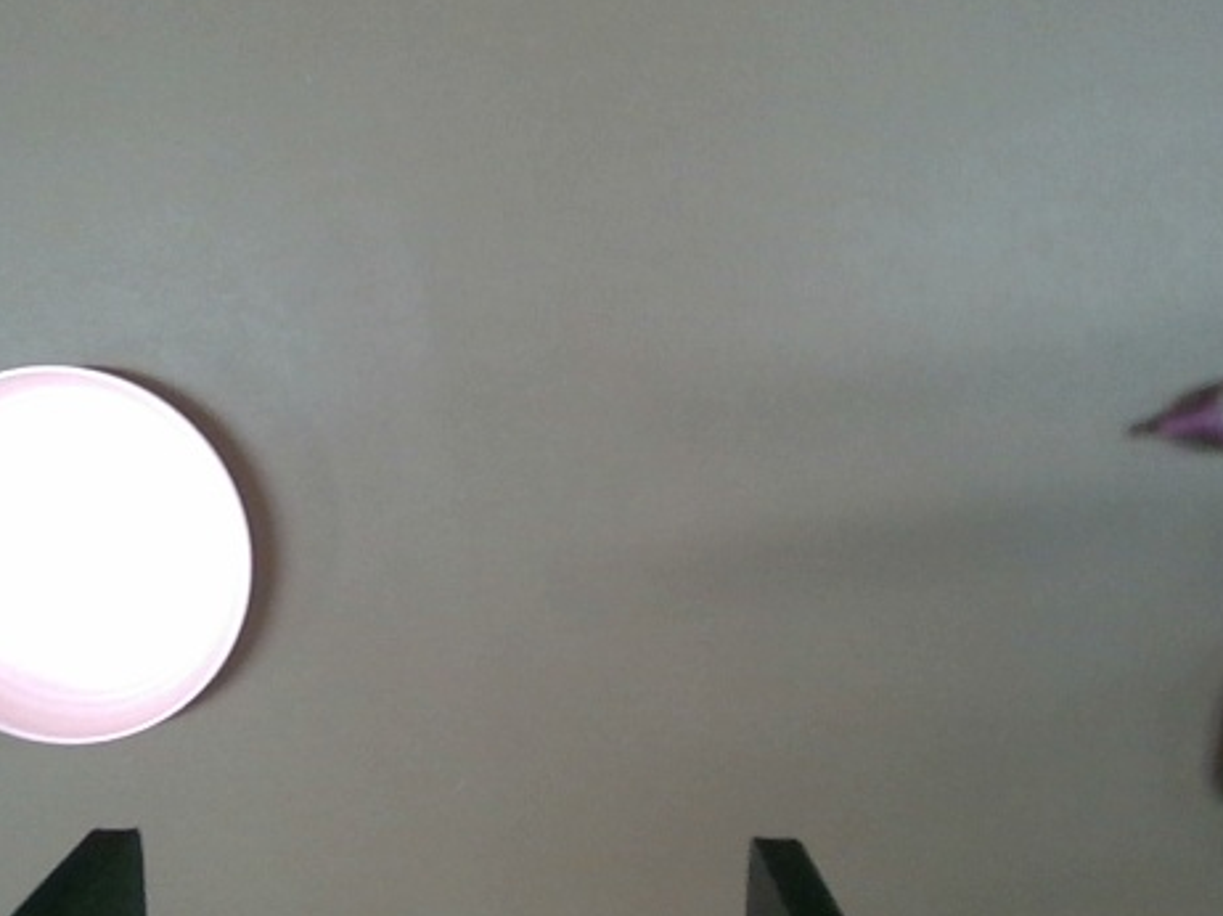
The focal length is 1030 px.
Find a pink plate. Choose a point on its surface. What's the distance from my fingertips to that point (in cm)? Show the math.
Where the fingertips would meet: pixel (446, 897), depth ≈ 16.4 cm
Pink plate: pixel (62, 554), depth ≈ 54.2 cm
Forward = object depth - fingertip depth = 54.2 - 16.4 = 37.8 cm
Right of the fingertips ≈ -22.8 cm
Down from the fingertips ≈ -3.8 cm
Straight-line distance = √(forward² + right² + down²) = √(37.8² + (-22.8)² + (-3.8)²) = 44.3 cm
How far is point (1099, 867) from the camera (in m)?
0.570
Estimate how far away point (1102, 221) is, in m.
0.522
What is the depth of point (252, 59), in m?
0.514
